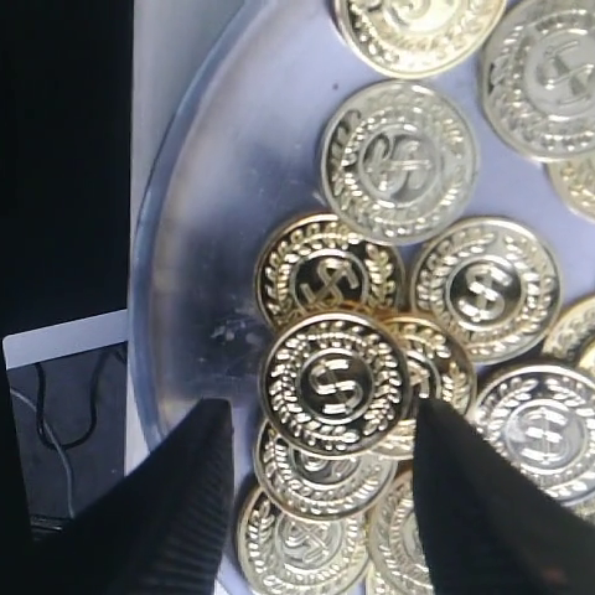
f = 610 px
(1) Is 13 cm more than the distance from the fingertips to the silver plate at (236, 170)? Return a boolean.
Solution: true
